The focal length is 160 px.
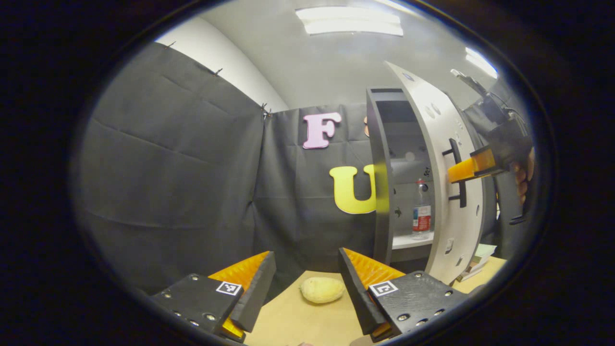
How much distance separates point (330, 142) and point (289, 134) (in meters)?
0.34

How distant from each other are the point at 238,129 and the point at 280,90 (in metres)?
1.89

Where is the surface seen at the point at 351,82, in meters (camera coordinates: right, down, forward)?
(0.719, -1.686, 1.973)

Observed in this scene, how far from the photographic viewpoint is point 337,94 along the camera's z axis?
7.658 ft

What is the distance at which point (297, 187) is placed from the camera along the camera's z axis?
100.5 centimetres

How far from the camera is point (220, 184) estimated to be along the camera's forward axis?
0.79m

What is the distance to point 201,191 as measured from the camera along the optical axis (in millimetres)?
658

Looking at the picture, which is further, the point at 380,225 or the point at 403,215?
the point at 403,215

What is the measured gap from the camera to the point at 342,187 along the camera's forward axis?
0.92 meters

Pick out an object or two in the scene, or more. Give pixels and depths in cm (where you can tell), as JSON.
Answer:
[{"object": "white cabinet door", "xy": [439, 158]}, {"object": "shelf", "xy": [409, 240], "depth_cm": 40.4}, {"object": "clear plastic bottle", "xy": [422, 210]}, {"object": "wooden table", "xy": [298, 322]}]

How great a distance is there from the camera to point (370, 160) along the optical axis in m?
0.94

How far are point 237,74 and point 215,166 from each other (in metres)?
1.42

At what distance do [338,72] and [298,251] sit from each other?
2.54 metres

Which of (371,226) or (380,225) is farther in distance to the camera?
(371,226)

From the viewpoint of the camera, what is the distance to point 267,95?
2.02 metres

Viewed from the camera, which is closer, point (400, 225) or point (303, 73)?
point (400, 225)

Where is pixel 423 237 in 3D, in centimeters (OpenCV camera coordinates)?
(39.9, 24.2, 37.2)

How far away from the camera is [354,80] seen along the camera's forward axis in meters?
1.91
